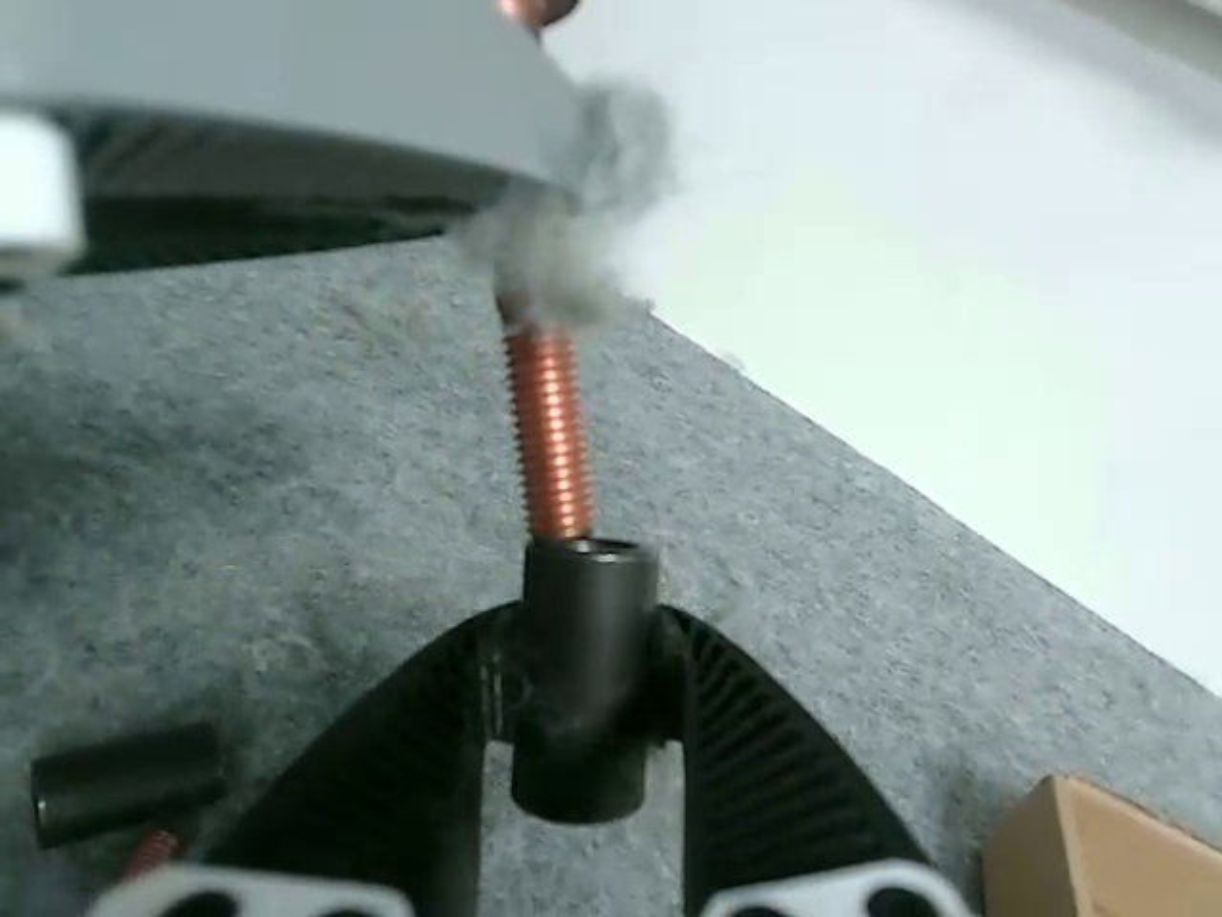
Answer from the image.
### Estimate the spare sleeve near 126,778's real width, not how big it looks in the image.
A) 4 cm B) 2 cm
B

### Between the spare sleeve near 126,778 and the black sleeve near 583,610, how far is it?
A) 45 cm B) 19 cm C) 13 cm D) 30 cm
C

